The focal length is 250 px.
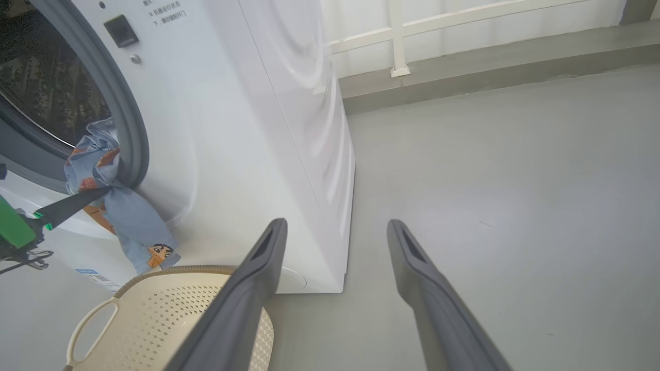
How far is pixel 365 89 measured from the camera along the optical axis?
0.999 metres

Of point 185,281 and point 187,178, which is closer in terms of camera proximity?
point 187,178

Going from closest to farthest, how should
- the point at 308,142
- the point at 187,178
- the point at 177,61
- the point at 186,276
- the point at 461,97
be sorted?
the point at 177,61 < the point at 187,178 < the point at 308,142 < the point at 186,276 < the point at 461,97

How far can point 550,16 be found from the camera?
905mm

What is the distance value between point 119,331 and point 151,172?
1.050 feet

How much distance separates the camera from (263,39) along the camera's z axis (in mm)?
253

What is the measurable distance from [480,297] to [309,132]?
386 mm

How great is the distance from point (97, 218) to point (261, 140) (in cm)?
31.1

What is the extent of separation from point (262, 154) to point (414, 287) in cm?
21.6

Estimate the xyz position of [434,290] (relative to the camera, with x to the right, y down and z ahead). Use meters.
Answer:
(0.031, 0.025, 0.073)

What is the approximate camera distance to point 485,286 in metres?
0.426

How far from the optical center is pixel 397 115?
929mm

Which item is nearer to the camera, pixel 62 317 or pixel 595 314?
pixel 595 314

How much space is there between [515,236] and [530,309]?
0.477 ft

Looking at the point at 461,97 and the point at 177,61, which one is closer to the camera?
the point at 177,61

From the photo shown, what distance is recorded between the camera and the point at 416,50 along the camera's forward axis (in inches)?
41.29

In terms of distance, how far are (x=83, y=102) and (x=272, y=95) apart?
1.894 feet

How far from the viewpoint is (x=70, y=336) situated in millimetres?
583

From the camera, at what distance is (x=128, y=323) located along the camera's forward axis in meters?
0.455

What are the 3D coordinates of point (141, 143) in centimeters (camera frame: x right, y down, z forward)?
(-21.6, -7.2, 29.3)

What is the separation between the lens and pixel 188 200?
1.120 ft

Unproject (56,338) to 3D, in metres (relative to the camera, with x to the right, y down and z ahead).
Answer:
(-0.662, 0.329, 0.588)

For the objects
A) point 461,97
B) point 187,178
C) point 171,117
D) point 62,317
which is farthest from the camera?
point 461,97
